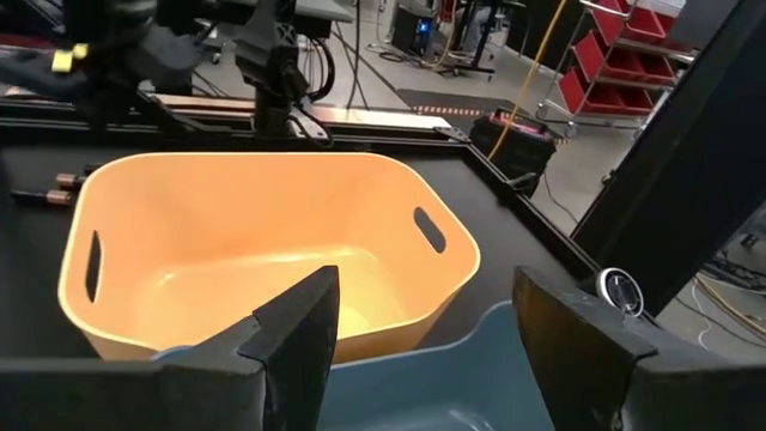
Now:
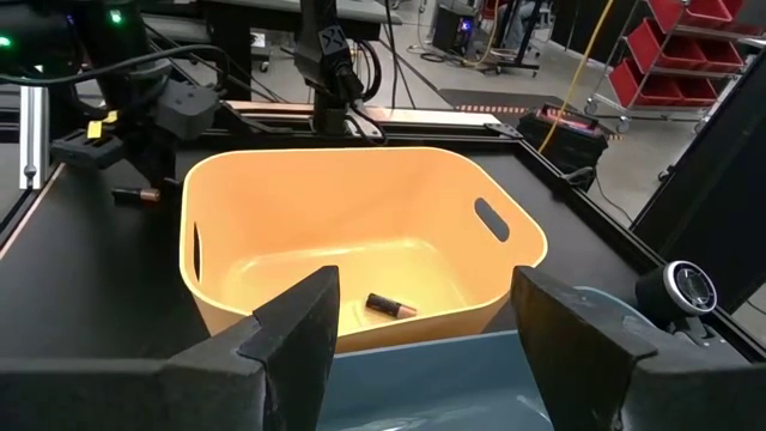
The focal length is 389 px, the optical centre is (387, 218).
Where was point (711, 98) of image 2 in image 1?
[648, 108]
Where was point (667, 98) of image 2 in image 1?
[610, 106]
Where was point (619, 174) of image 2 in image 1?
[566, 176]
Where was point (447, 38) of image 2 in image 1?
[405, 39]
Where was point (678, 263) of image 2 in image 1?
[609, 271]
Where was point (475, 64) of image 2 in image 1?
[433, 65]
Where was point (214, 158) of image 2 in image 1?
[126, 160]
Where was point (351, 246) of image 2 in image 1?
[287, 255]
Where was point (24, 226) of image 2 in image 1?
out of view
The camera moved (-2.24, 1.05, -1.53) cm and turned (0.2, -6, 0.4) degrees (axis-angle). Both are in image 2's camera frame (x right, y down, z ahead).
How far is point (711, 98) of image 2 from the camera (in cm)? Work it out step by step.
In image 1: (648, 108)
Lens distortion: small
Without the rotation = (648, 108) rotated by (-0.2, 6, -0.4) degrees = (711, 98)
Parallax in x = 711 - 711 = 0 px, too small to triangulate
Depth by eye ~ 390.3 cm
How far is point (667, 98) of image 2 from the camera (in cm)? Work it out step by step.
In image 1: (610, 106)
Lens distortion: small
Without the rotation = (610, 106) rotated by (-0.2, 6, -0.4) degrees = (667, 98)
Parallax in x = 667 - 667 = 0 px, too small to triangulate
Depth by eye ~ 373.2 cm
